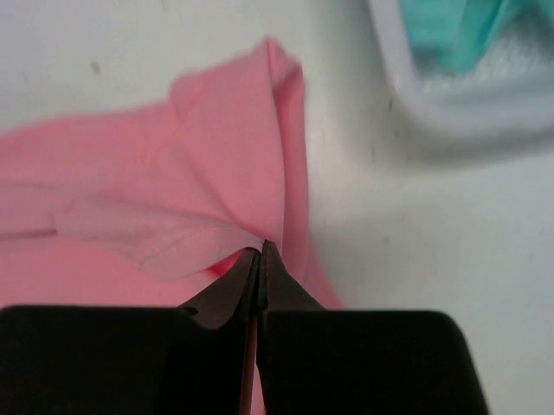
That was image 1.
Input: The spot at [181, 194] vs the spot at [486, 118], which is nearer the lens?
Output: the spot at [486, 118]
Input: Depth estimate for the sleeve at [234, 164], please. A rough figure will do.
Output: around 235 mm
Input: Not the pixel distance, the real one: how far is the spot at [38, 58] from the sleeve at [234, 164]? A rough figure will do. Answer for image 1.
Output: around 180 mm
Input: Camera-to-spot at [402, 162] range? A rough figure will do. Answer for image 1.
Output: around 269 mm
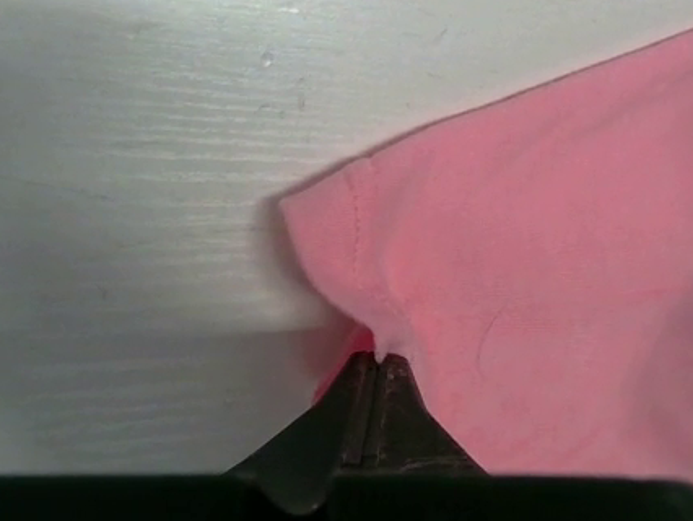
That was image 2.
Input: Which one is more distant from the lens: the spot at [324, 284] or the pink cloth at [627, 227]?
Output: the pink cloth at [627, 227]
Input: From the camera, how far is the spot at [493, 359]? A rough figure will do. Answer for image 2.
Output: around 184 mm
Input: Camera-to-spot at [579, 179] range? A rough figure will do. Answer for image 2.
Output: around 175 mm
